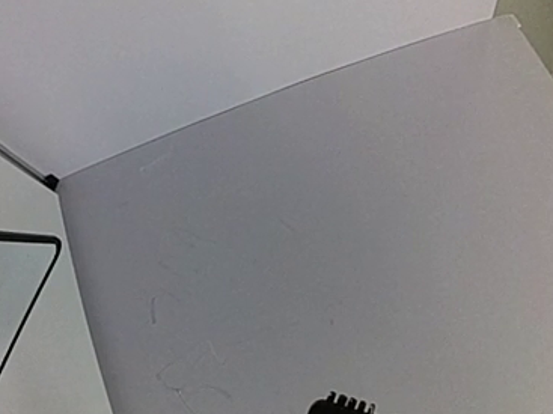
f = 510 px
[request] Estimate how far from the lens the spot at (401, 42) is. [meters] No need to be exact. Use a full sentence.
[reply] The spot at (401, 42) is at a depth of 0.94m.
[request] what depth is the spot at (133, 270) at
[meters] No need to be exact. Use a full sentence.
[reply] Along the camera's viewing axis, the spot at (133, 270) is 0.86m out.
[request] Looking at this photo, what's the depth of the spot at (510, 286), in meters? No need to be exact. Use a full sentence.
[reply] From where the picture was taken, the spot at (510, 286) is about 0.78m away.
